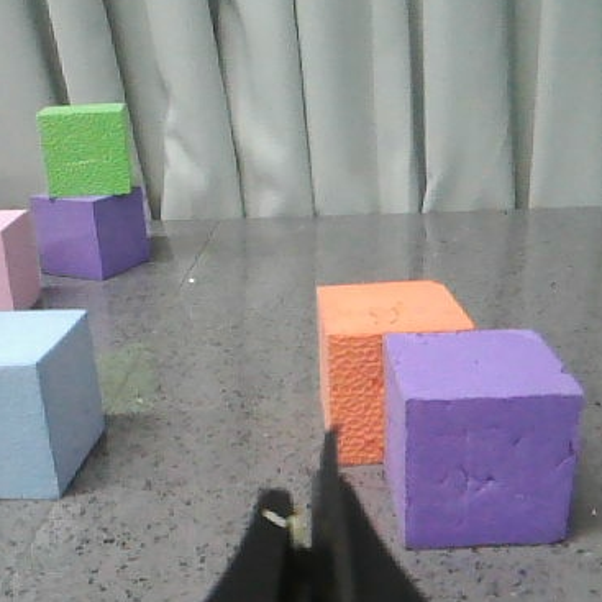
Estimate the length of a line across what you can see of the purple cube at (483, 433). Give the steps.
Real size ≈ 7.9 cm
Edges: (483, 332), (483, 543)
Apparent size = 543 - 332 = 211 px
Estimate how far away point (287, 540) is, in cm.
9.6
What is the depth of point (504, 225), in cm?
71.4
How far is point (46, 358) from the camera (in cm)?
31.8
